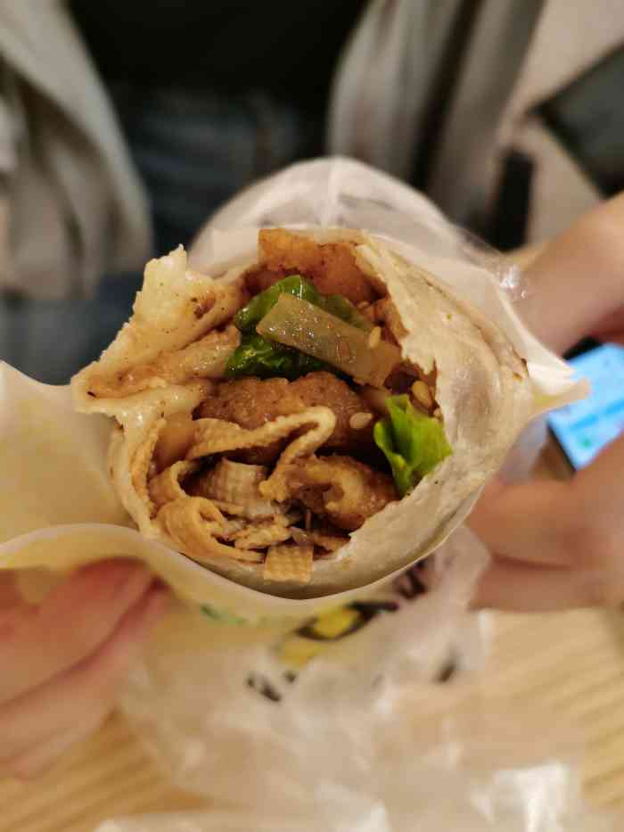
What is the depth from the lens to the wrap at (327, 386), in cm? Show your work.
Edge pixels: (76, 399), (528, 399)
Physical size across the view ≈ 10.9 cm
Size in the image = 528 - 76 = 452 px
Focal length ≈ 650 px
Depth = focal length * physical size / size in the image = 650 * 10.9 / 452 = 15.7 cm
